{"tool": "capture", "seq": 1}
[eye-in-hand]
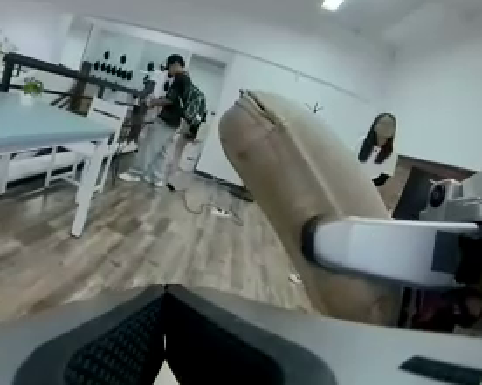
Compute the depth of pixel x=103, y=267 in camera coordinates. About 1.34 m
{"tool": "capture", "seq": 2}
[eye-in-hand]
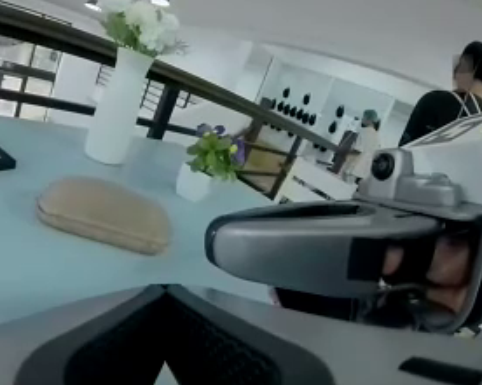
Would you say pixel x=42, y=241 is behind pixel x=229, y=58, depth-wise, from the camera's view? No
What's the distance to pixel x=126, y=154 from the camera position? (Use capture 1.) About 3.54 m
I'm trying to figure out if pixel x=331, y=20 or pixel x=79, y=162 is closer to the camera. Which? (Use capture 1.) Pixel x=79, y=162
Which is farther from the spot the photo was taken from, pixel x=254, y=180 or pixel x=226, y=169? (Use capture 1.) Pixel x=226, y=169
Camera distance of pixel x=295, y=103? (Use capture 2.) About 5.13 m
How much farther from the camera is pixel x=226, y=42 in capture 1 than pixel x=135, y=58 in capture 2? 3.37 m
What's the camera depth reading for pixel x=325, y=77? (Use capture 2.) About 4.77 m
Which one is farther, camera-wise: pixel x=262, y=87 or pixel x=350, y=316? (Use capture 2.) Pixel x=262, y=87
